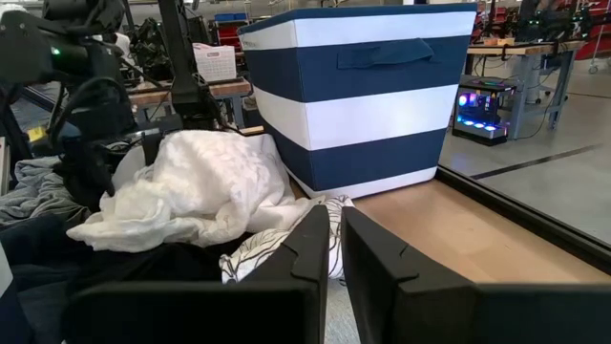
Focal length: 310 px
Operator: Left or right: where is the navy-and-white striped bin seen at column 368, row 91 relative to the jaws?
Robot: right
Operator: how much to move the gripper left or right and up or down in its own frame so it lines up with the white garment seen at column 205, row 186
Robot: 12.1 centimeters to the left, 7.9 centimeters down
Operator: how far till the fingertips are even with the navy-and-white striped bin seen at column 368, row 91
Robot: 32.8 centimeters
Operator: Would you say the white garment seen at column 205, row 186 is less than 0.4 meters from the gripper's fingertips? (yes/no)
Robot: yes
